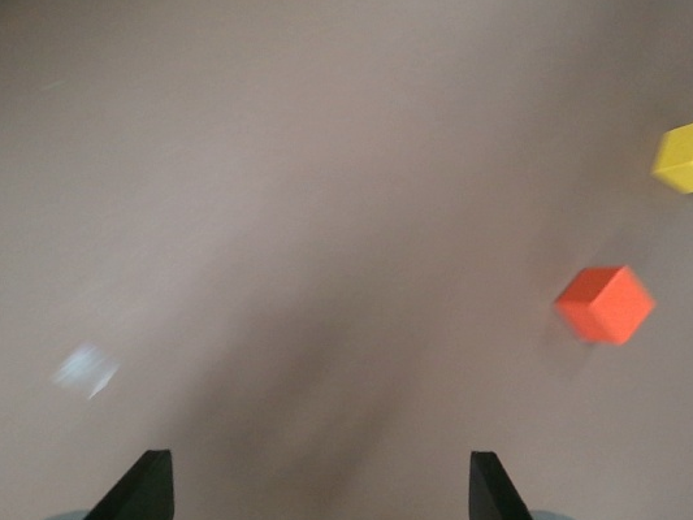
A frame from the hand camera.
If I drew a straight line from the point at [606, 39] to the point at [449, 393], how long would it be?
Options: 259 millimetres | 854 millimetres | 574 millimetres | 386 millimetres
386 millimetres
What's the distance from my viewpoint to the point at [20, 501]?
Options: 524 millimetres | 804 millimetres | 342 millimetres | 1233 millimetres
342 millimetres
Is the point at [606, 39] set back farther from the camera than the point at [95, 347]?
Options: No | Yes
Yes
Could you work out the distance between the point at [95, 347] and the point at [63, 96]?
Options: 182 millimetres | 88 millimetres
182 millimetres
